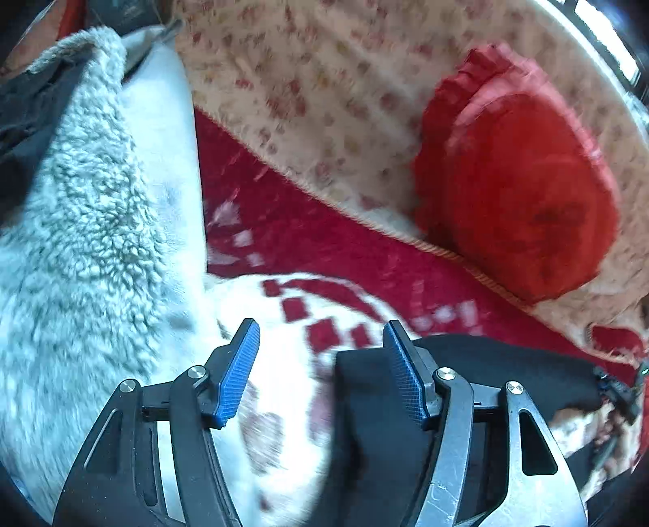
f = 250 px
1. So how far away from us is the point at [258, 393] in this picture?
The point at [258, 393] sits about 15.6 cm away.
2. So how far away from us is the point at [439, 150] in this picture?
The point at [439, 150] sits about 25.0 cm away.
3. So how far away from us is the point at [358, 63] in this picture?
The point at [358, 63] sits about 26.7 cm away.
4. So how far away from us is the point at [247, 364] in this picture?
The point at [247, 364] sits about 9.5 cm away.
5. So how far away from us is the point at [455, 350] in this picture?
The point at [455, 350] sits about 18.6 cm away.
